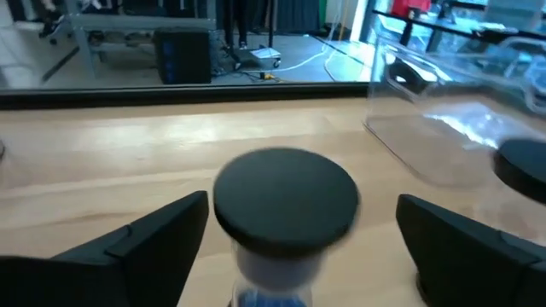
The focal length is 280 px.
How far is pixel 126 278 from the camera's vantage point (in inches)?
2.38

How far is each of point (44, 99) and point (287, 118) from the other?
0.951 ft

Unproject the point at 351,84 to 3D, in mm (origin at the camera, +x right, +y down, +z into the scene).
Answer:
(120, -114, 439)

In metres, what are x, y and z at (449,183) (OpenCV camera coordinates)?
(0.171, 0.027, 0.270)

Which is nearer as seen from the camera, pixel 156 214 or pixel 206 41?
pixel 156 214

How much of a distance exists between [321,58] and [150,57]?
2.194 m

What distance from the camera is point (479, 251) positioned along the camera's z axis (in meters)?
0.067

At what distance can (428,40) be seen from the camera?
334.8cm

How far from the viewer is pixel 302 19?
184.76 inches

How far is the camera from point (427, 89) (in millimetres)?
248

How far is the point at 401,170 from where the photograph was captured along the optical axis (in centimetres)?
28.2

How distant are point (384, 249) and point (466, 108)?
5.60 inches

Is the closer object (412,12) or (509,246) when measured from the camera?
(509,246)

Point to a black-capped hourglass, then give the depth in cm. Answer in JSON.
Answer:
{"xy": [286, 200], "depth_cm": 8.3}

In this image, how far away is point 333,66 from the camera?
3570mm

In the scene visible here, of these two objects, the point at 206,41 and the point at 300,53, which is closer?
the point at 206,41

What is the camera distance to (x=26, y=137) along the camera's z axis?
274 millimetres

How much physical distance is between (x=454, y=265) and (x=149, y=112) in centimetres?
34.2
